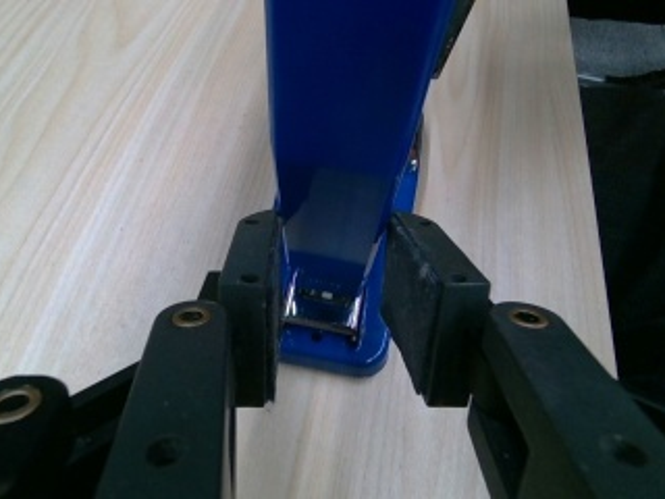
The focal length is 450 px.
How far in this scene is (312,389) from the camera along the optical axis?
0.15 m

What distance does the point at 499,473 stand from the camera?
6.5 cm

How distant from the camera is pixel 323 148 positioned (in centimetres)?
8.1

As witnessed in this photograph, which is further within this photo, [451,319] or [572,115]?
[572,115]

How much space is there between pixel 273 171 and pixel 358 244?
0.343 feet

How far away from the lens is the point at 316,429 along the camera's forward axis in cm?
14.7

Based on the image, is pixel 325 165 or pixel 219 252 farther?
pixel 219 252

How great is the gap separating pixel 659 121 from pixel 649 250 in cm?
9.2

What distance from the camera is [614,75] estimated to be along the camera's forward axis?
1199mm

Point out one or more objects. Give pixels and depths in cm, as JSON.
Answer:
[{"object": "blue stapler", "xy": [346, 94], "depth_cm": 7.2}]

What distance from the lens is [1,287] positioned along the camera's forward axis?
16.0cm

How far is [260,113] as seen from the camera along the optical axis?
21.5 cm

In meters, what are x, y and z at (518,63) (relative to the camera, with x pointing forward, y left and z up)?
(0.250, -0.100, 0.101)

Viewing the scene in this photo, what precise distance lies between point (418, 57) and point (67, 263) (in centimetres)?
15.7

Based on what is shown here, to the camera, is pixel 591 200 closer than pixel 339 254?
No

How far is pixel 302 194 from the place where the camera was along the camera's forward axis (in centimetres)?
9.3

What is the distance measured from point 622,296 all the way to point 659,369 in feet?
0.20

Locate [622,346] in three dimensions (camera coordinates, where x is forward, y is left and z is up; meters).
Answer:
(0.206, -0.127, -0.043)
